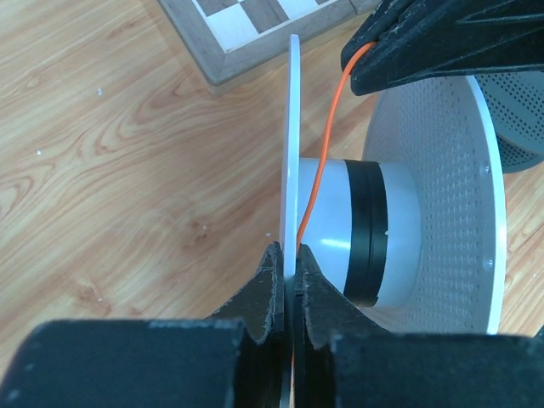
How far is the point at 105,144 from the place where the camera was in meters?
0.293

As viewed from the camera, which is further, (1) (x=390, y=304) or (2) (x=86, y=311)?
(2) (x=86, y=311)

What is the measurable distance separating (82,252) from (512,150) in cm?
39.4

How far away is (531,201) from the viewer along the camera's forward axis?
346mm

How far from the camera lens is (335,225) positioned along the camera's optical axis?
6.27 inches

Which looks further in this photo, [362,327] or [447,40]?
[447,40]

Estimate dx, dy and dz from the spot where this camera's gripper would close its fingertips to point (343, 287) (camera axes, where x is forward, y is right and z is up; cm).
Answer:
(1.9, 2.6, -2.0)

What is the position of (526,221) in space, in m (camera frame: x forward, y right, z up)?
(0.342, 0.249, -0.017)

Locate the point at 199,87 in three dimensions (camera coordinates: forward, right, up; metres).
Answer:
(0.310, -0.060, 0.097)

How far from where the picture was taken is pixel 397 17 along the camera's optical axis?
0.376 ft

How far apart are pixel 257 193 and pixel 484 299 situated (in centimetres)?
21.5

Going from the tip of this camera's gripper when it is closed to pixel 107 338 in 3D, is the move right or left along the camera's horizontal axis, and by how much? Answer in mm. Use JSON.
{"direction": "left", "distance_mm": 22}

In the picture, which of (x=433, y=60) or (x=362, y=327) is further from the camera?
(x=433, y=60)

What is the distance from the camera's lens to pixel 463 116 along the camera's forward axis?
0.418 ft

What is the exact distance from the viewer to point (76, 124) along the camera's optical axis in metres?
0.291

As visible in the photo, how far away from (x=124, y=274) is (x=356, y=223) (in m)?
0.196

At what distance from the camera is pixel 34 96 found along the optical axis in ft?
0.949

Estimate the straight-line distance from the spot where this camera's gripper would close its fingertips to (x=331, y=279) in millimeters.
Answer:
28

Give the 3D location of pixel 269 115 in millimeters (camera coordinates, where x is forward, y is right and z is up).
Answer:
(316, -1, 76)

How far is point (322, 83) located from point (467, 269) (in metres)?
0.245

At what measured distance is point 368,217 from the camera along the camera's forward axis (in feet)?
0.531

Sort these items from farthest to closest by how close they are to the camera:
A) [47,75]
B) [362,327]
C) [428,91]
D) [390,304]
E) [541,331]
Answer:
1. [541,331]
2. [47,75]
3. [390,304]
4. [428,91]
5. [362,327]

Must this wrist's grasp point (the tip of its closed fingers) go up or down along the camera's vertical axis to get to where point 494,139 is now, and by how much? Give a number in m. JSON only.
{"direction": "up", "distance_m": 0.039}

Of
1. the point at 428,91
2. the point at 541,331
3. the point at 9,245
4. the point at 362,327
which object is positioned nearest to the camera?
the point at 362,327

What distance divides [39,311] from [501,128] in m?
0.371

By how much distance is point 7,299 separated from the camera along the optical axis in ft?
0.879
